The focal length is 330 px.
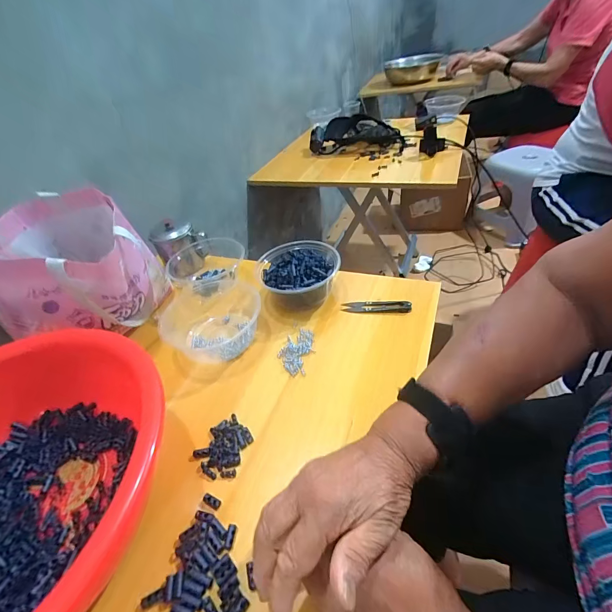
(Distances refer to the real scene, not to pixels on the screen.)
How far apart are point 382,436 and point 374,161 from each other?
32.70 inches

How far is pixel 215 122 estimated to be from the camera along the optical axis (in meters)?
0.990

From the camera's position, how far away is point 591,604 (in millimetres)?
235

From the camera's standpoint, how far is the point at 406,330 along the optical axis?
459mm

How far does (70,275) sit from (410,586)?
0.462m

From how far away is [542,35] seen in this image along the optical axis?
48.58 inches

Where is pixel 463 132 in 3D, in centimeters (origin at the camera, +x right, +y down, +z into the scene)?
(49.1, -54.0, 102.0)

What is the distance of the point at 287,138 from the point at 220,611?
121.5 centimetres

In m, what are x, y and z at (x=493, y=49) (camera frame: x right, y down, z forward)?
(0.684, -0.939, 1.198)

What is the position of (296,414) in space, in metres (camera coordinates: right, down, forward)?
(-0.011, 0.130, 0.392)

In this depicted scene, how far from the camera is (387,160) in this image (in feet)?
2.981

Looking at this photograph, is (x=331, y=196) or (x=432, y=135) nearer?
(x=432, y=135)

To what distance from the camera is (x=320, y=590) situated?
236mm

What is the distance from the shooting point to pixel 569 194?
2.345 ft

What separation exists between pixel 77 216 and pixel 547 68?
1.489 m

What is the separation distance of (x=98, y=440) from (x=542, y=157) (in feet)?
4.868

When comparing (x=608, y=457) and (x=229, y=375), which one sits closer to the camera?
(x=608, y=457)

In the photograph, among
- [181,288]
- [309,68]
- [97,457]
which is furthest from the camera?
[309,68]

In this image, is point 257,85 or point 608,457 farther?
point 257,85

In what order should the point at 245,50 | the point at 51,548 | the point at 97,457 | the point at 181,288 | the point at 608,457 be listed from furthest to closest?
the point at 245,50 → the point at 181,288 → the point at 97,457 → the point at 51,548 → the point at 608,457

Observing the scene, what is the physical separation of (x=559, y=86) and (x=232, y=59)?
1134 millimetres

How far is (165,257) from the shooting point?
0.619 metres

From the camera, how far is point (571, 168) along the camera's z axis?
0.723 metres
